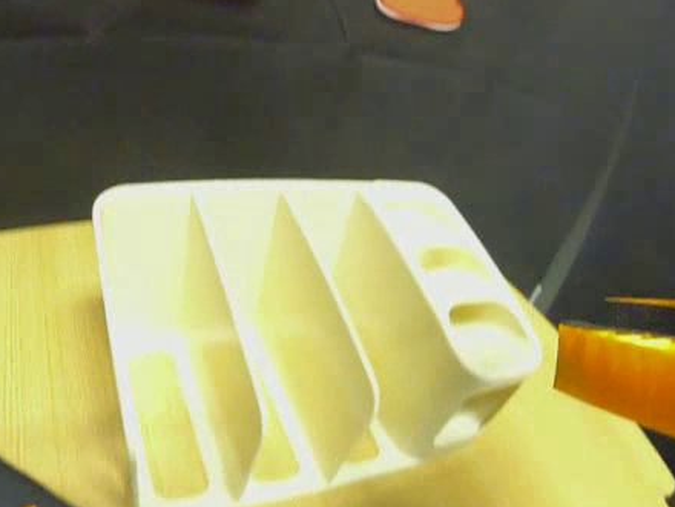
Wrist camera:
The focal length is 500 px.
In terms of distance to the camera, between the surface at (407,211) and the surface at (468,103) the larger belongs to the surface at (468,103).
Measured from the camera, the surface at (29,40) is 0.408 m away.
Along the camera's viewing axis, the surface at (17,149) is 0.502 m out.
In this image, the depth of the surface at (68,341) is roughly 0.434 m.
In this image, the depth of the surface at (143,3) is roughly 0.442 m.
The actual distance between the surface at (29,40) and the surface at (68,341) is close to 0.379 m.
The distance between the camera and the surface at (221,427) comes out to 0.381 m.
